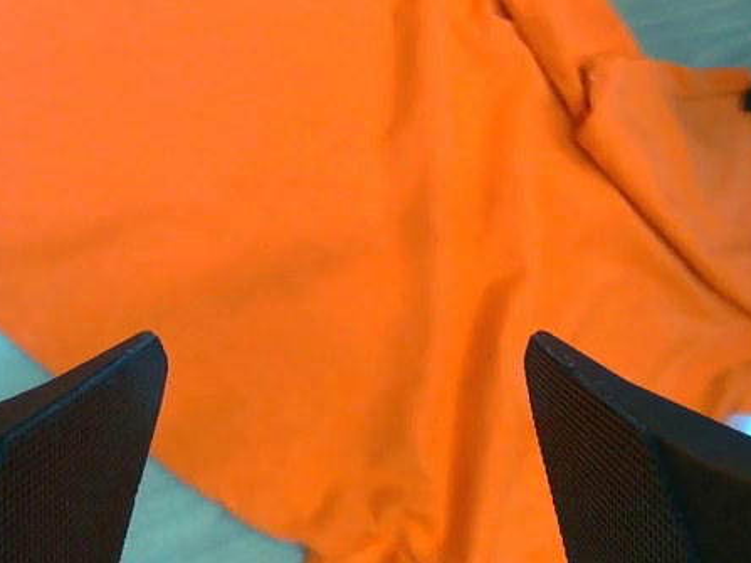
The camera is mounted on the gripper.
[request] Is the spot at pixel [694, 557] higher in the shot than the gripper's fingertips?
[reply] No.
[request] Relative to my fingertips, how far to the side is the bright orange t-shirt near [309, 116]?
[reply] 2.1 cm to the left or so.
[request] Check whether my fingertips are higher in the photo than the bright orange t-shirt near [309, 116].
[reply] No.
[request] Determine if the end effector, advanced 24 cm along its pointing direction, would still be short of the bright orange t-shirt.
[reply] No
